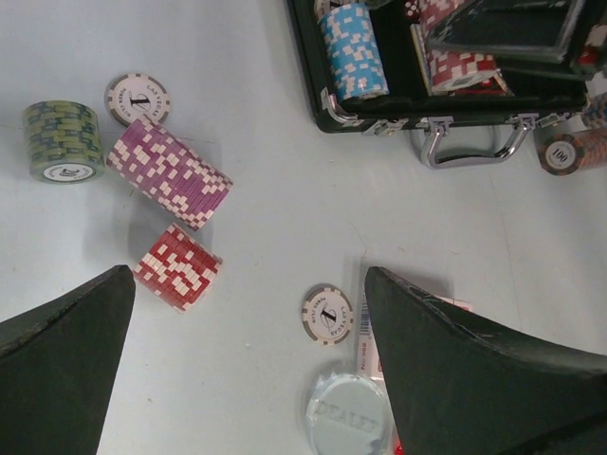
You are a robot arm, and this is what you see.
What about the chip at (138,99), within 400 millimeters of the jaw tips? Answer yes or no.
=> yes
